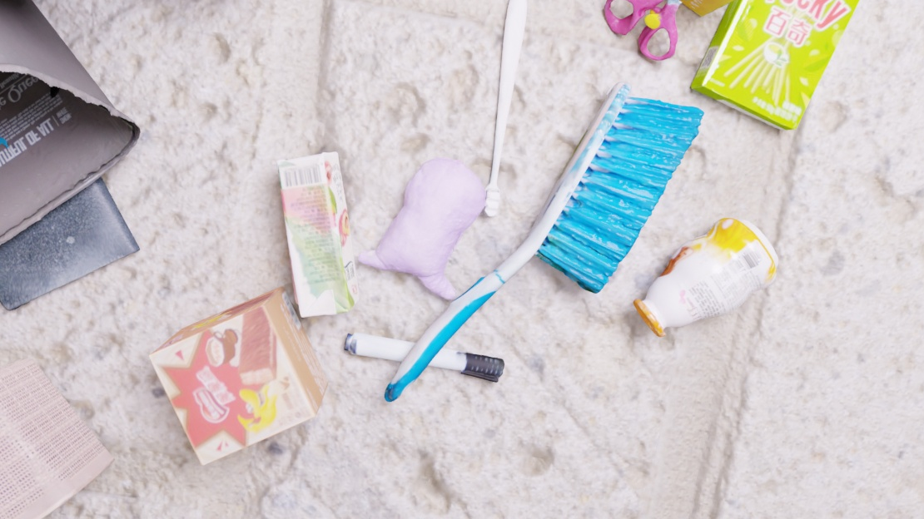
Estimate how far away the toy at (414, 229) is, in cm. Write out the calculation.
Opposite edges: (456, 161), (408, 274)
Actual size across the line of sight ~ 9.6 cm
Apparent size = sqrt((456 - 408)**2 + (274 - 161)**2) = 123 px
Focal length ~ 760 px
Depth = focal length * actual size / apparent size = 760 * 9.6 / 123 = 59.3 cm
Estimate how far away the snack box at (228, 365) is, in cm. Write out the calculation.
Opposite edges: (172, 407), (310, 344)
Actual size across the line of sight ~ 11.7 cm
Apparent size = sqrt((310 - 172)**2 + (407 - 344)**2) = 152 px
Depth = focal length * actual size / apparent size = 760 * 11.7 / 152 = 58.5 cm
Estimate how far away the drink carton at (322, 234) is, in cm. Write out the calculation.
Opposite edges: (306, 156), (330, 314)
Actual size across the line of sight ~ 12.4 cm
Apparent size = sqrt((330 - 306)**2 + (314 - 156)**2) = 160 px
Depth = focal length * actual size / apparent size = 760 * 12.4 / 160 = 58.9 cm
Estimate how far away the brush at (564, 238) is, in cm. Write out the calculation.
Opposite edges: (629, 89), (385, 401)
Actual size across the line of sight ~ 30.7 cm
Apparent size = sqrt((629 - 385)**2 + (401 - 89)**2) = 396 px
Depth = focal length * actual size / apparent size = 760 * 30.7 / 396 = 58.9 cm
